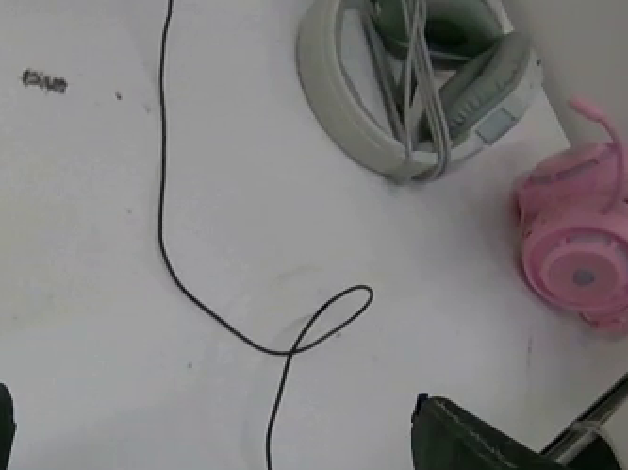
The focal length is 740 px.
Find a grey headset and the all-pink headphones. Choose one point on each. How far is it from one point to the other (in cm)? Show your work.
Grey headset: pixel (495, 82), depth ≈ 56.9 cm
All-pink headphones: pixel (596, 251), depth ≈ 59.3 cm
Difference in the image plane ≈ 15.7 cm
Depth difference = 59.3 - 56.9 = 2.4 cm
Straight-line distance = √(difference in the image plane² + depth difference²) = √(15.7² + 2.4²) = 15.9 cm
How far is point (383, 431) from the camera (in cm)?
52.5
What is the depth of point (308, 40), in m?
0.566
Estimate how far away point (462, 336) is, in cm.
59.8
